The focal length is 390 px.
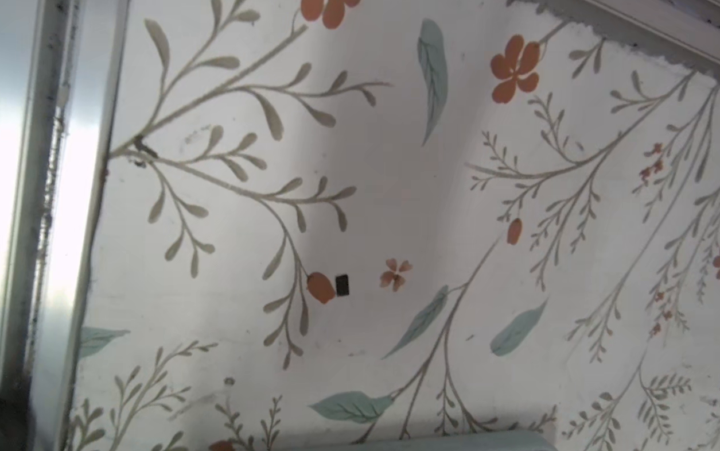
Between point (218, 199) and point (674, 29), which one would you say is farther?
point (674, 29)

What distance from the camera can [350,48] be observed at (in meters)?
0.116

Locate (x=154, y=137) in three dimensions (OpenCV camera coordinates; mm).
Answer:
(-56, -23, 98)

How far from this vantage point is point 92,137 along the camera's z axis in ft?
0.301

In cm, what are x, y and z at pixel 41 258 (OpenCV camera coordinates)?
(-8.7, 0.8, 9.0)

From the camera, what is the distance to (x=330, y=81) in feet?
0.377

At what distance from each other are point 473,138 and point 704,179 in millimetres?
98

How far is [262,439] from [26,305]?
0.272ft

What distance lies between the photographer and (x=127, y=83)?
9.4cm

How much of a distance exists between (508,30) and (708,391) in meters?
0.174

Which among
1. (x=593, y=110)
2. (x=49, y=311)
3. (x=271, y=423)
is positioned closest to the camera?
(x=49, y=311)

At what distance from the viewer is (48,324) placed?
3.62 inches

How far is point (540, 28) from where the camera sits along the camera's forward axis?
0.454 feet

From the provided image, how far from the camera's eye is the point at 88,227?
0.094m

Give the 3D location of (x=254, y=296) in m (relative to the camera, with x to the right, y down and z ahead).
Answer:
(-0.033, 0.021, 0.115)

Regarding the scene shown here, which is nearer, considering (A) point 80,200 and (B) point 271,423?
(A) point 80,200

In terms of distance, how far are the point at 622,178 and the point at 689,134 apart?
0.094ft

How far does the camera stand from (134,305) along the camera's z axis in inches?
3.98

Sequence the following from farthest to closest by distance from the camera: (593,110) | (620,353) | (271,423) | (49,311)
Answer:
(620,353) → (593,110) → (271,423) → (49,311)

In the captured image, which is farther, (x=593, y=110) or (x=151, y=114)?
(x=593, y=110)

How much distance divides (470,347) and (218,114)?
114 millimetres

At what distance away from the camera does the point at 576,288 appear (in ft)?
0.531

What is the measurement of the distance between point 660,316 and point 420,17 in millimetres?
147
